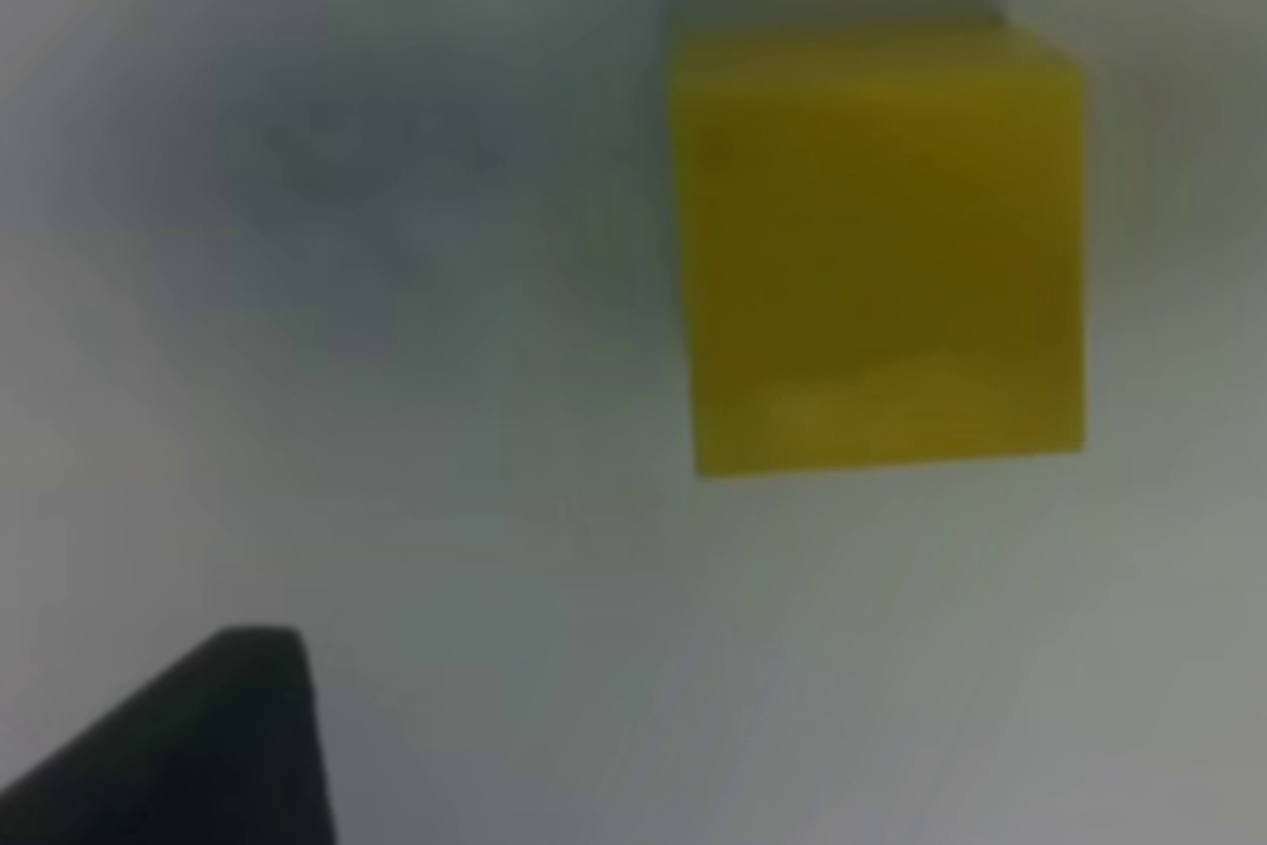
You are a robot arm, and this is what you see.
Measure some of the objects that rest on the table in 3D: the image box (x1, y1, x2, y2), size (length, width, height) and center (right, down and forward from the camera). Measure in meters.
yellow cube: [671, 28, 1085, 475]; [0.041, 0.040, 0.042]; [0.025, -0.022, 0.183] m

